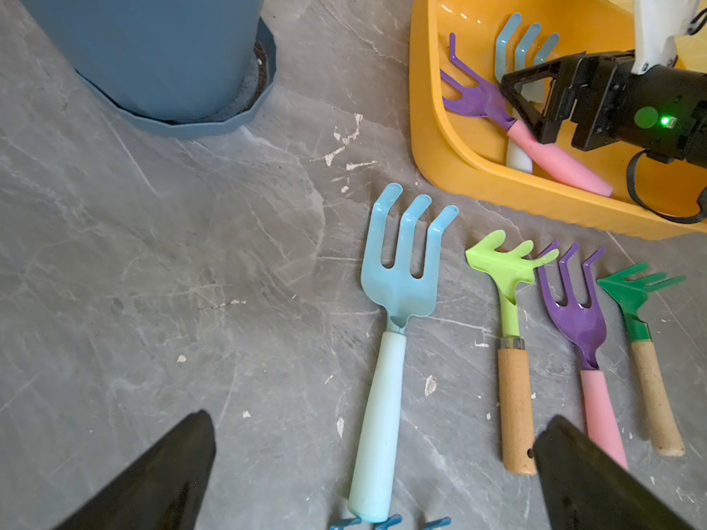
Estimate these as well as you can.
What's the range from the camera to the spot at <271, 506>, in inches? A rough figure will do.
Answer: 8 inches.
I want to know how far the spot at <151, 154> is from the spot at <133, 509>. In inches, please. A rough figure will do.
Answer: 9 inches.
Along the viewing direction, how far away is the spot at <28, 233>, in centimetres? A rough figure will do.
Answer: 20 centimetres.
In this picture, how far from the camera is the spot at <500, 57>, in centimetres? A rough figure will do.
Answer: 36 centimetres.
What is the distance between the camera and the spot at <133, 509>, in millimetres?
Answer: 72 millimetres.
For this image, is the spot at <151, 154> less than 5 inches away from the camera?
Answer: No.
